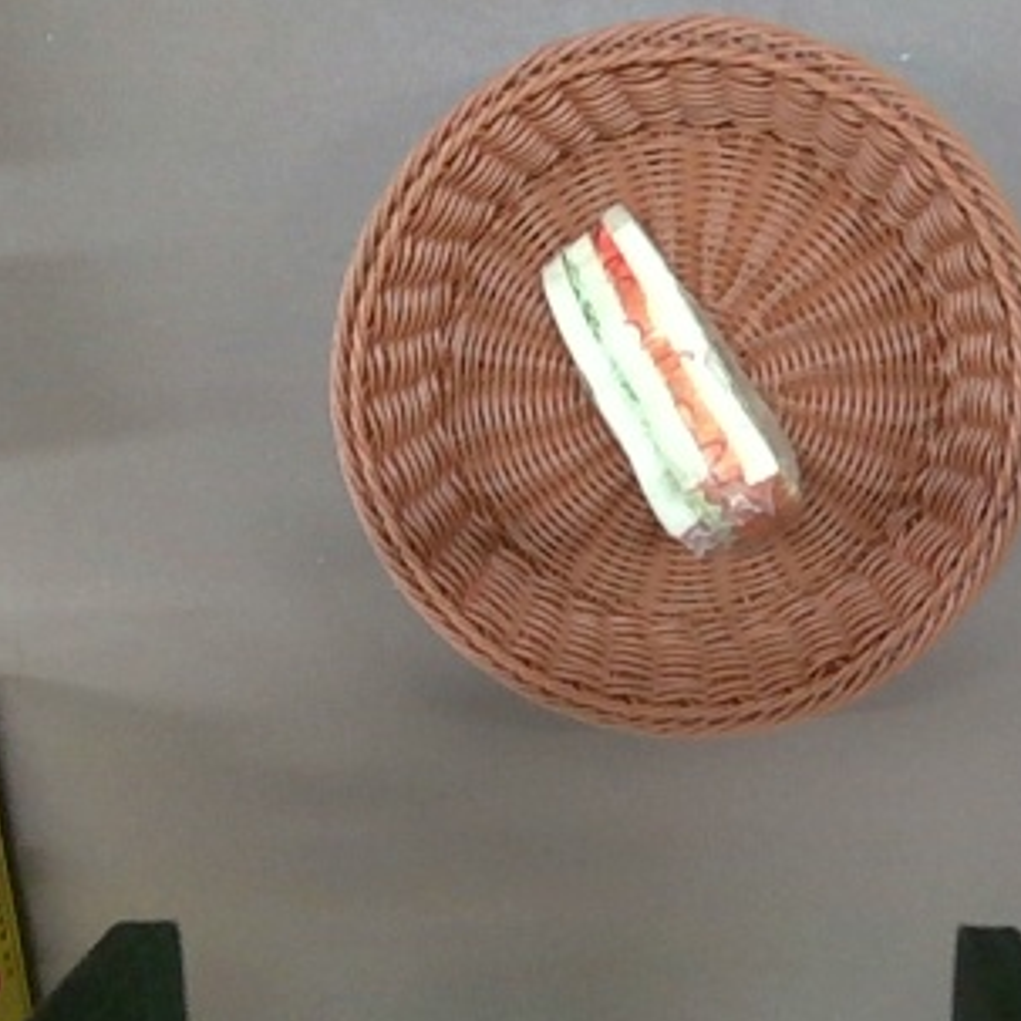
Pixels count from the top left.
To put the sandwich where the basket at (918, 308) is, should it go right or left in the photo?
right

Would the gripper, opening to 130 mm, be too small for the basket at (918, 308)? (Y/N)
Y

